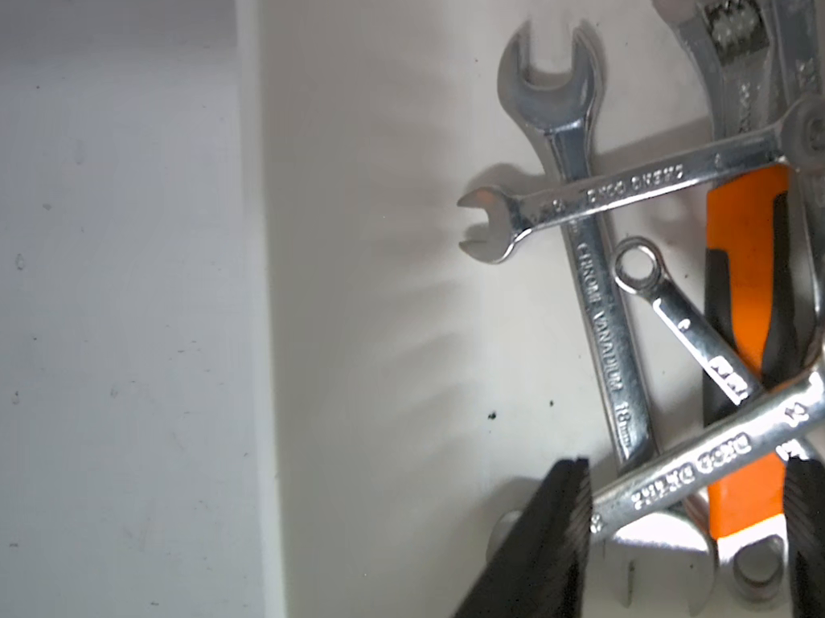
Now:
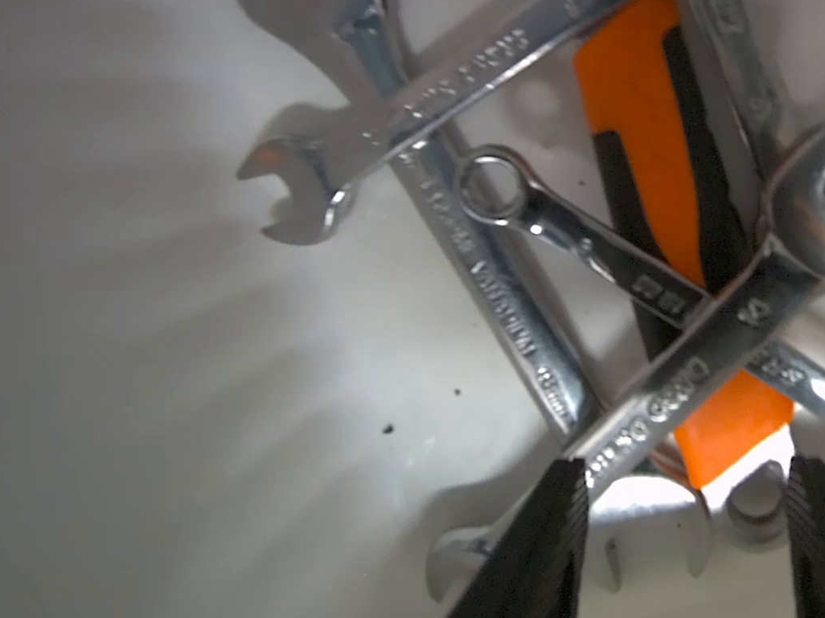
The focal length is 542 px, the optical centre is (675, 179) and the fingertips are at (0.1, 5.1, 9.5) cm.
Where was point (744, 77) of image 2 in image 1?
[823, 239]
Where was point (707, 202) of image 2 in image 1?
[777, 320]
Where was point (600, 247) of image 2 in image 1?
[695, 329]
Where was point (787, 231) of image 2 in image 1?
out of view
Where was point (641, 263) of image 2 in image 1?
[720, 349]
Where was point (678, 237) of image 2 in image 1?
[751, 339]
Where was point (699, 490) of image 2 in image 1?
[715, 541]
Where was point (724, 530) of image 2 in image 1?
[726, 582]
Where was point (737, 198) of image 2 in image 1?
[798, 323]
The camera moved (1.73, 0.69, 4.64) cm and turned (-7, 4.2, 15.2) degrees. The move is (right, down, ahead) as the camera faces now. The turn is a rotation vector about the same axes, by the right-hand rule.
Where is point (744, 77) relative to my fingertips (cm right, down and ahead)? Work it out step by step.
Same point in image 1: (823, 239)
Lens distortion: small, but non-square pixels can throw off triangulation
Depth by eye ≈ 11.1 cm
Right of the camera ≈ 1.4 cm
Down from the camera ≈ -1.9 cm
From the fingertips = (right, down, depth) - fingertips = (1.4, -1.9, 11.1) - (0.1, 5.1, 9.5) = (1.3, -7.0, 1.6) cm
Between the fingers? no
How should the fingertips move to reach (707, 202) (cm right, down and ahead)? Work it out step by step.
Same point in image 1: (777, 320)
Lens distortion: small
Corrected for the turn = (777, 320) rotated by (7, -4.2, -15.2) degrees = (759, 225)
Parallax in x = 759 - 707 = 52 px
Pixels from centre = 759 - 675 = 84 px
Depth = (focal length * move right - pixels from centre * move ahead) / parallax = (542 * 1.73 - 84 * 4.64) / 52 = (937.66 - 389.76) / 52 = 547.9 / 52 = 10.5 cm
Right of the camera = (x - centre x) * depth / focal length = (707 - 675) * 10.5 / 542 = 0.6 cm
Down from the camera = (y - centre y) * depth / focal length = (202 - 179) * 10.5 / 542 = 0.4 cm
From the fingertips = (right, down, depth) - fingertips = (0.6, 0.4, 10.5) - (0.1, 5.1, 9.5) = (0.5, -4.7, 1.0) cm
Between the fingers? no
